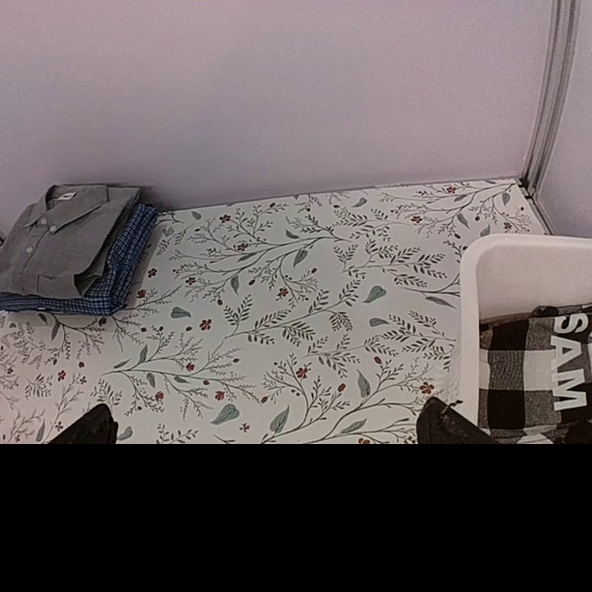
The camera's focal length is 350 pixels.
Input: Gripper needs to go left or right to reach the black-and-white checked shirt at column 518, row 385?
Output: right
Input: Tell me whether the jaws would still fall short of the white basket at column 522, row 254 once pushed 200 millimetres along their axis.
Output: No.
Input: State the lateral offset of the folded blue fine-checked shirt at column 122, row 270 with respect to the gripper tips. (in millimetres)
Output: left by 201
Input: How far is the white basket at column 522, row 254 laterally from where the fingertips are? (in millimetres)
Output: right by 205
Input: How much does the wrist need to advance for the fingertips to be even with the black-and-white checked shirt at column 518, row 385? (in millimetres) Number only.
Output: 102
